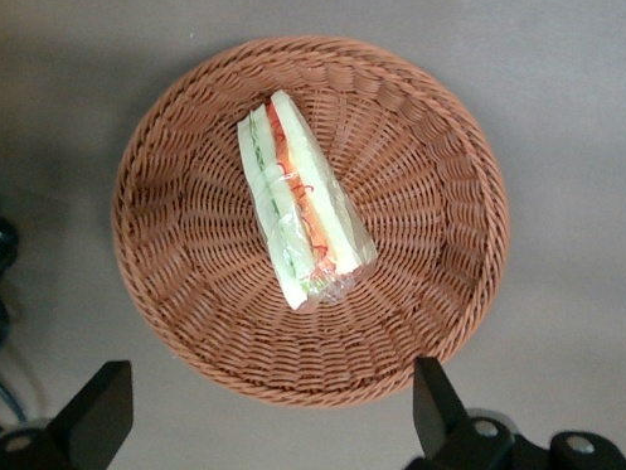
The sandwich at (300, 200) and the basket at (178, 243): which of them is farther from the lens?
That's the basket.
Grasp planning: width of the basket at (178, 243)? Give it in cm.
The basket at (178, 243): about 29 centimetres.
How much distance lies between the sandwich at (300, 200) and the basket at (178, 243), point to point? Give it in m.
Around 0.15 metres, point to point.
